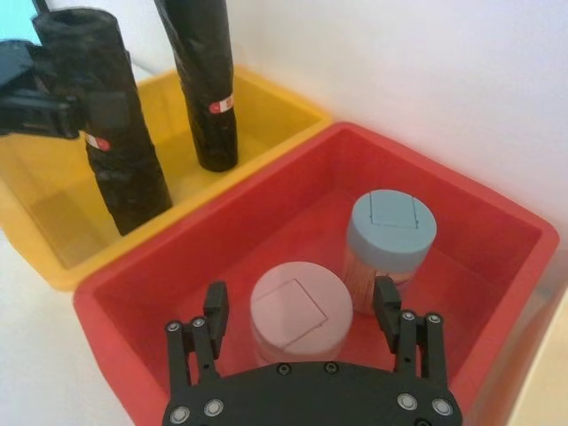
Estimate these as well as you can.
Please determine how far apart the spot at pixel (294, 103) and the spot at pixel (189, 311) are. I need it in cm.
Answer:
~19.6 cm
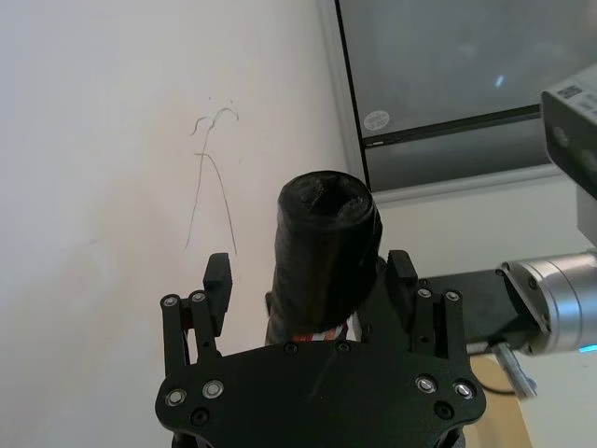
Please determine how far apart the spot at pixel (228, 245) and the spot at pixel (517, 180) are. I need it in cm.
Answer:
~75.6 cm
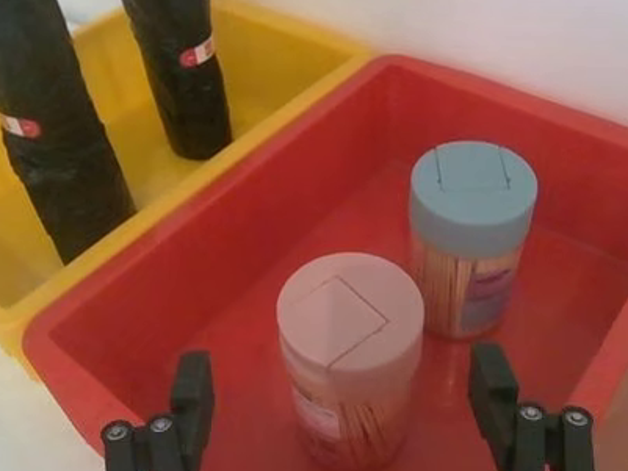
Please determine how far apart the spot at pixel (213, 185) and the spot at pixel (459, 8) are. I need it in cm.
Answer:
~15.8 cm
